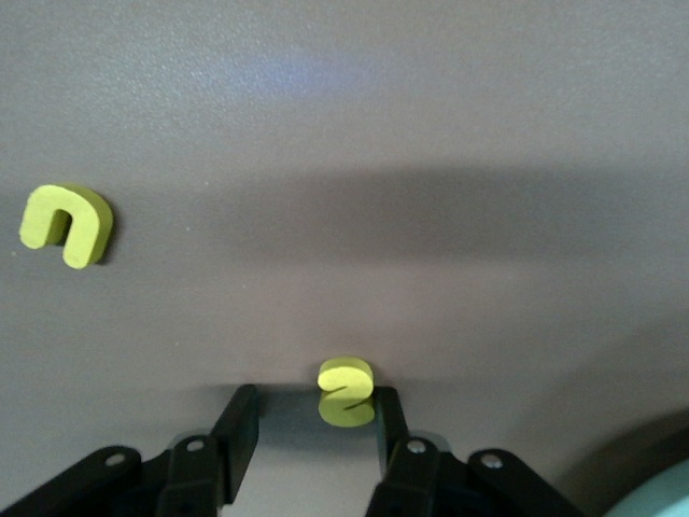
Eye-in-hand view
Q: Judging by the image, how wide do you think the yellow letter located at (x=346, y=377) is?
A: 1.7 cm
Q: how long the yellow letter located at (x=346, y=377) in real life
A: 2.6 cm
